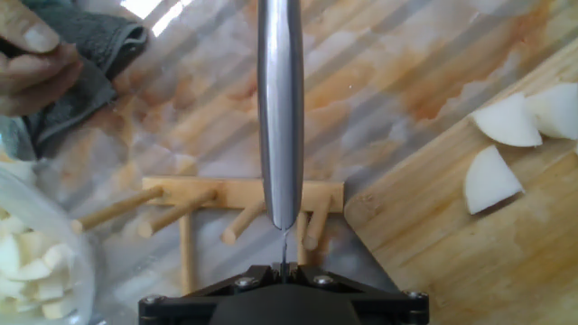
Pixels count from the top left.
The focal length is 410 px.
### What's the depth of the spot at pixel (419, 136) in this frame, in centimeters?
29.3 cm.

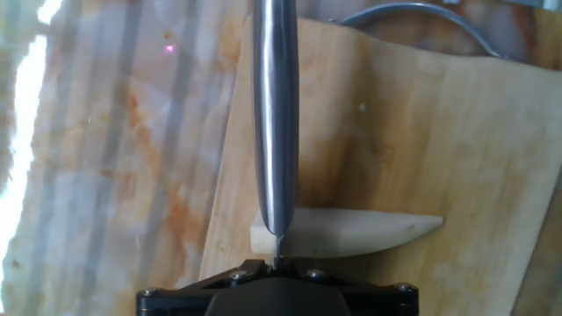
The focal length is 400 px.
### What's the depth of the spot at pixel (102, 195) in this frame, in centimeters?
29.6 cm.

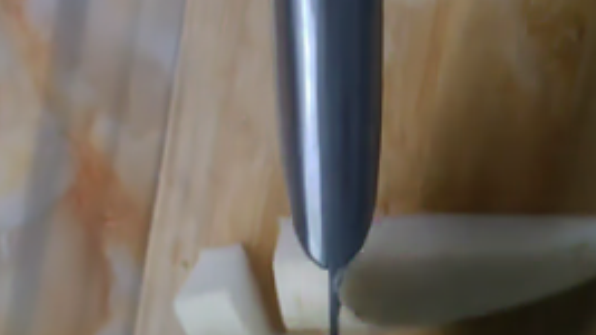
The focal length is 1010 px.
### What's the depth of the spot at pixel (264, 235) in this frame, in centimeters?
31.8 cm.

